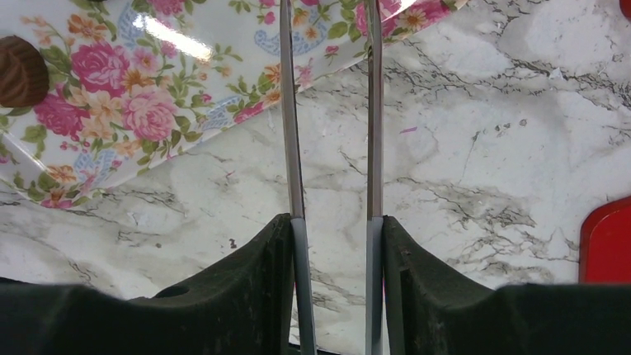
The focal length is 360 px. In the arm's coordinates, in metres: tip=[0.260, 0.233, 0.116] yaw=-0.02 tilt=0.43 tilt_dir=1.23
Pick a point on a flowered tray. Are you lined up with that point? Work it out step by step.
Flowered tray: pixel (161, 55)
Where the gripper would land: (323, 137)
Error right in the picture ~ -0.088 m
Error up in the picture ~ 0.056 m
Picture right, in the arm's axes = (cos(yaw), sin(yaw)) = (cos(-0.02), sin(-0.02)) = (1.000, -0.020)
Picture up, in the arm's axes = (-sin(yaw), cos(yaw)) = (0.020, 1.000)
Move = error right * picture right + error up * picture up = -0.088 * (1.000, -0.020) + 0.056 * (0.020, 1.000) = (-0.087, 0.058) m
Goal = tip + move = (0.260, 0.233) + (-0.087, 0.058) = (0.173, 0.291) m
Length of the move = sqrt((-0.087)**2 + 0.058**2) = 0.105 m
Lined up (within 0.02 m)? 0.105 >= 0.02, so no
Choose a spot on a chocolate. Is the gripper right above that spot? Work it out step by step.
Chocolate: pixel (22, 65)
Where the gripper would land: (323, 137)
Error right in the picture ~ -0.151 m
Error up in the picture ~ 0.056 m
Picture right, in the arm's axes = (cos(yaw), sin(yaw)) = (cos(-0.02), sin(-0.02)) = (1.000, -0.020)
Picture up, in the arm's axes = (-sin(yaw), cos(yaw)) = (0.020, 1.000)
Move = error right * picture right + error up * picture up = -0.151 * (1.000, -0.020) + 0.056 * (0.020, 1.000) = (-0.150, 0.059) m
Goal = tip + move = (0.260, 0.233) + (-0.150, 0.059) = (0.110, 0.292) m
Length of the move = sqrt((-0.150)**2 + 0.059**2) = 0.161 m
Lined up (within 0.02 m)? 0.161 >= 0.02, so no
